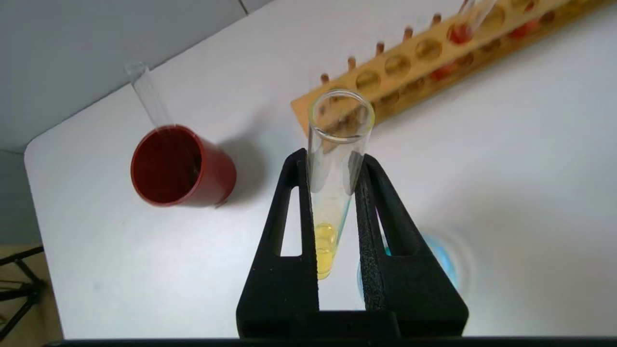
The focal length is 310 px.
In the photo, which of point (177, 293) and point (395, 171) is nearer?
point (395, 171)

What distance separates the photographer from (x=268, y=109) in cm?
39.3

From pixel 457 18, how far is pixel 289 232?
0.271 meters

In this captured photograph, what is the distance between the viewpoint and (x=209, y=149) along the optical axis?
32.1 cm

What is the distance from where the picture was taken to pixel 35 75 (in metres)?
0.368

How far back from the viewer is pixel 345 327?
2.45 inches

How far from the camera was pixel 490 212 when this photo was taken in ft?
1.047

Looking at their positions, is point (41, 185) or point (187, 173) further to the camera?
point (41, 185)

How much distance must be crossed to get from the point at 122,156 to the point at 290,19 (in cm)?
29.6

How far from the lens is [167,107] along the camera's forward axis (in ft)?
1.393

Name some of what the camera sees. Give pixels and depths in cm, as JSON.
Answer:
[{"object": "dark red opaque cup", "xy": [180, 166], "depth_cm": 37.3}]

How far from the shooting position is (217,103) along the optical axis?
1.343 ft

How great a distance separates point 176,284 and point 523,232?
389mm

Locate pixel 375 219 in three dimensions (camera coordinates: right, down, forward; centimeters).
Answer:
(2.2, 1.5, 9.6)

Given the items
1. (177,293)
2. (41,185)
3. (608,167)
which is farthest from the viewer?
(41,185)

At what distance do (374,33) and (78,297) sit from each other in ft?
1.664

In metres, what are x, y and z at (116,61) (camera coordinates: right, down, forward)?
(-0.246, -0.143, 0.402)

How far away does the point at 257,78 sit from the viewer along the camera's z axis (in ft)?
1.324
